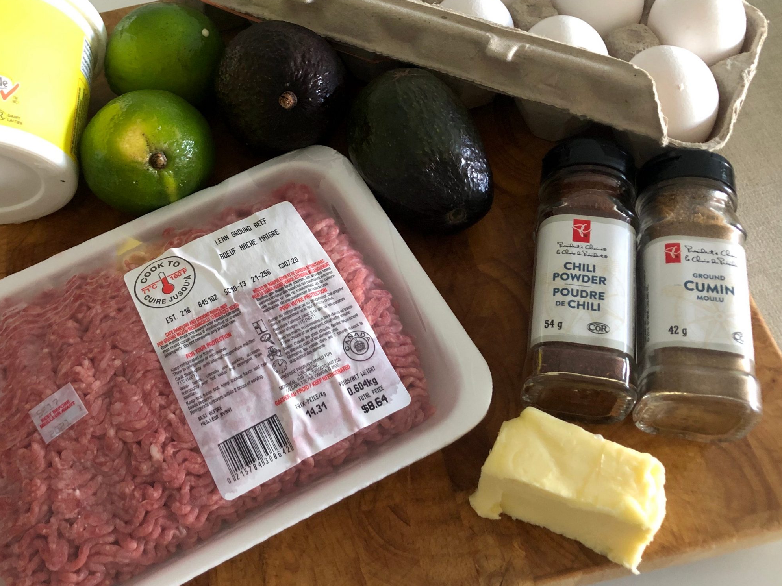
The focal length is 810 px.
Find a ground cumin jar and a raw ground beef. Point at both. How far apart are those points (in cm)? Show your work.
Ground cumin jar: at (693, 301), depth ~ 31.0 cm
Raw ground beef: at (124, 431), depth ~ 29.7 cm
Offset across the image ~ 21.9 cm
Depth offset = 31.0 - 29.7 = 1.3 cm
Distance = sqrt(offset across the image**2 + depth offset**2) = sqrt(21.9**2 + 1.3**2) = 21.9 cm
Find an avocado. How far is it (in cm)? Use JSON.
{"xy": [419, 152], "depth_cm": 33.5}
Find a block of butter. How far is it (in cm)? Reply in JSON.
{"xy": [574, 487], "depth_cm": 28.5}
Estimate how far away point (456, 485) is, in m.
0.320
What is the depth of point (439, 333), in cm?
32.7
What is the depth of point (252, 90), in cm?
35.1
